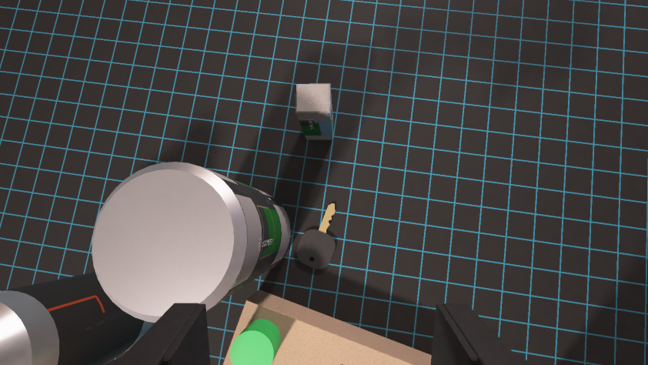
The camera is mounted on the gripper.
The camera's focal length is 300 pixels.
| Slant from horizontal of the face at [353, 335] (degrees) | 90 deg |
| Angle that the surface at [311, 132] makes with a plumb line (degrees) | 0 deg |
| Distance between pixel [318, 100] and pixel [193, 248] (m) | 0.114 metres |
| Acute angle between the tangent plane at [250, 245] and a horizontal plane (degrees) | 89 deg |
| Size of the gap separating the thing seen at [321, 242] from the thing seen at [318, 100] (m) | 0.052 metres |
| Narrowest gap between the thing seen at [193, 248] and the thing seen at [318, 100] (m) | 0.054 metres |
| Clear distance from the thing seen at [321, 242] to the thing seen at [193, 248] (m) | 0.006 metres |
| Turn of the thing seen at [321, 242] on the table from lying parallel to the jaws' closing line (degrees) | 69 deg |
